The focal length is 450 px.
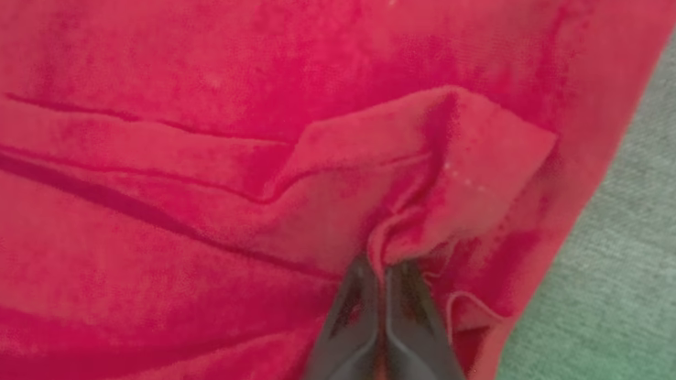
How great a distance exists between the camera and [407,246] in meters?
0.089

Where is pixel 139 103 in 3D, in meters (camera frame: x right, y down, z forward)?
(-0.047, -0.021, 0.110)

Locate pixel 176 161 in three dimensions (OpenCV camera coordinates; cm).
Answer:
(-3.6, -0.6, 10.5)

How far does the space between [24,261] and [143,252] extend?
30mm

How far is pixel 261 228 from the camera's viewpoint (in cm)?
9.8

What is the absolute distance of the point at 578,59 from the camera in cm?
9.3

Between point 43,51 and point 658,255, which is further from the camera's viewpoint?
point 43,51

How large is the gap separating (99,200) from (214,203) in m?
0.029

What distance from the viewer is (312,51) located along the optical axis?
104 mm

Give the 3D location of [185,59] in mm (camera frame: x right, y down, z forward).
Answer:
(-36, -31, 110)

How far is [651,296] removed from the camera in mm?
86

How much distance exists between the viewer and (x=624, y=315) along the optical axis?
0.087 meters

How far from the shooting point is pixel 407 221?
91 mm

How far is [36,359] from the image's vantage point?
0.347 ft

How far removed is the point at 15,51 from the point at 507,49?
0.120 metres

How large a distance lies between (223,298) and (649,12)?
11.1cm

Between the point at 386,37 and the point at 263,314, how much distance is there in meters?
0.066

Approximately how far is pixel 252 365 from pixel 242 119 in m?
0.054

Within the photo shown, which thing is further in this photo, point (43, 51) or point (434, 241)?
point (43, 51)

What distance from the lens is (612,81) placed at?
0.091 m
